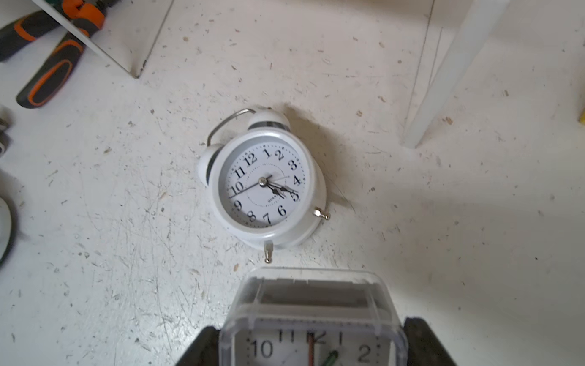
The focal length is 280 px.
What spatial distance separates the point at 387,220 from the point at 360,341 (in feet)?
0.563

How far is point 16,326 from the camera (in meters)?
0.261

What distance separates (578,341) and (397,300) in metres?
0.129

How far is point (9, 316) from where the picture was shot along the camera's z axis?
0.865 ft

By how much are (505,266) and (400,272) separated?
8.0 centimetres

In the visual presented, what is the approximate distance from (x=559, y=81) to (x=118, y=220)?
1.348 feet

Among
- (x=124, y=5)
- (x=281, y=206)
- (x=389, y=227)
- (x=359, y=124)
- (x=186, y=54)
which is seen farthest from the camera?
(x=124, y=5)

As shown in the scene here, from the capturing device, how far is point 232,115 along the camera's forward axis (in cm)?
27.4

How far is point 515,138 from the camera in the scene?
0.760 ft

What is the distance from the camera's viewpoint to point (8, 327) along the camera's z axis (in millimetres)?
261

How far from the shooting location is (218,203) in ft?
0.691

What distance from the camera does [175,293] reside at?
0.246 m

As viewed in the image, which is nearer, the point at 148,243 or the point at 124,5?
the point at 148,243

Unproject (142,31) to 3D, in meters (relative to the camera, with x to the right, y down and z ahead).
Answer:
(-0.161, -0.152, 0.313)

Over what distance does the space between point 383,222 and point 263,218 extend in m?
0.100

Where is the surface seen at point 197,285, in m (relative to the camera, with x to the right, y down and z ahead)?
(-0.079, 0.080, 0.245)

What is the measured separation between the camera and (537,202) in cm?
21.9

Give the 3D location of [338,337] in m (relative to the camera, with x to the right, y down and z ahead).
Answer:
(0.012, 0.037, 0.074)

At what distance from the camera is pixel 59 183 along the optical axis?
286mm

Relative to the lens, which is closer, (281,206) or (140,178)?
(281,206)

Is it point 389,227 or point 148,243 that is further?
point 148,243

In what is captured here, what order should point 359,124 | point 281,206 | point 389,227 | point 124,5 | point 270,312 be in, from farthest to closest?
1. point 124,5
2. point 359,124
3. point 389,227
4. point 281,206
5. point 270,312

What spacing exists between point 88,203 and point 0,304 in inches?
4.23
